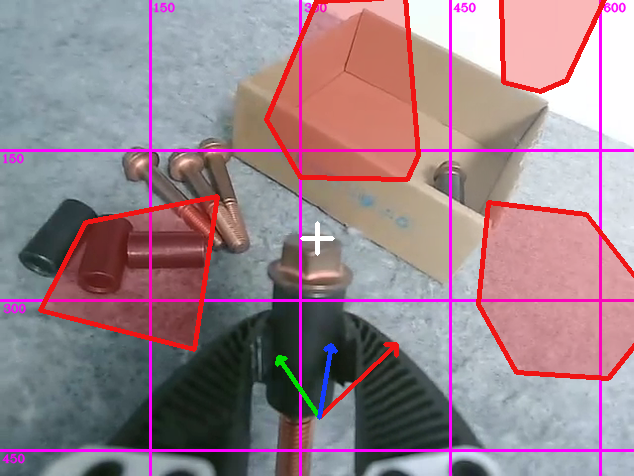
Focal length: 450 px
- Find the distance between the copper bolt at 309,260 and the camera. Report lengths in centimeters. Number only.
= 10.9
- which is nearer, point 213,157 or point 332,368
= point 332,368
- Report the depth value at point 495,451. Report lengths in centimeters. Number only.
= 19.6
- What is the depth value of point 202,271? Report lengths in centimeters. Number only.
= 22.0
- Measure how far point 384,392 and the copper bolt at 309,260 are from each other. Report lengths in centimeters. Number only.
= 3.5
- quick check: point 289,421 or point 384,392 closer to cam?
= point 384,392
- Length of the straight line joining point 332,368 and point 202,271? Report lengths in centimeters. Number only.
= 12.0
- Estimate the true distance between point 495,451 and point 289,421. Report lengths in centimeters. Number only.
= 12.1
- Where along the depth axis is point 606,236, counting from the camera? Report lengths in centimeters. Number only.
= 30.8
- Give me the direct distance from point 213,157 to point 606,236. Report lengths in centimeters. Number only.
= 26.7
